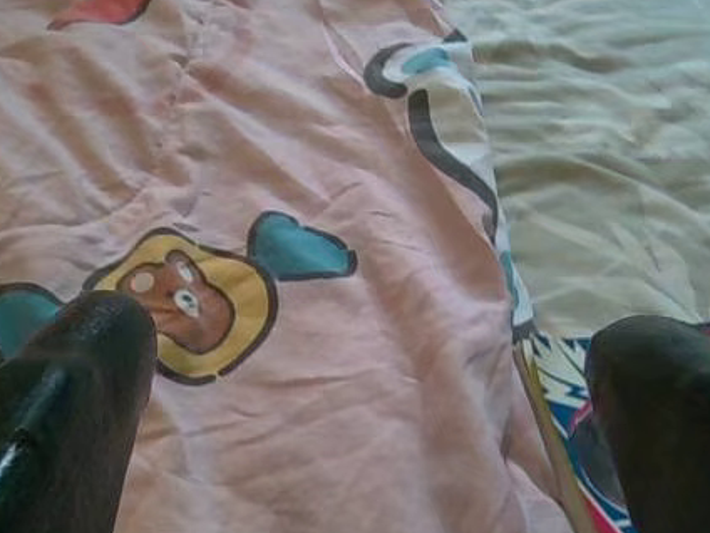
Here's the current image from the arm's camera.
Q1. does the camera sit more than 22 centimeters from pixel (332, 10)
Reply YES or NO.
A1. YES

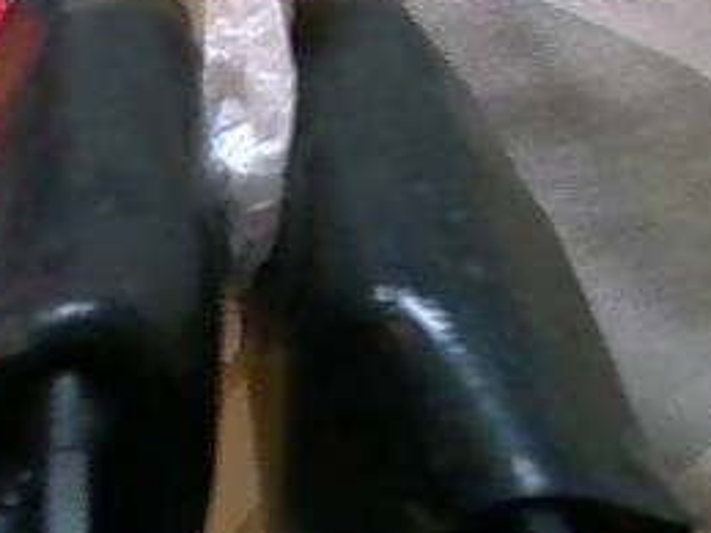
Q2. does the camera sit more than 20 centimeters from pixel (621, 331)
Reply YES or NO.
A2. NO

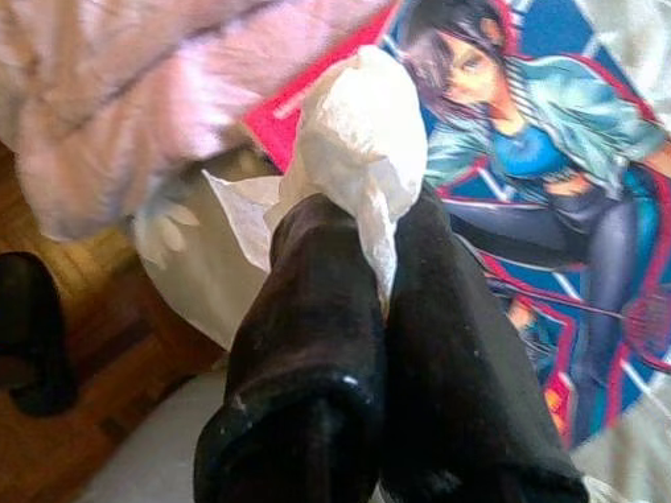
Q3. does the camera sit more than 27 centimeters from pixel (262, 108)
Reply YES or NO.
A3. NO

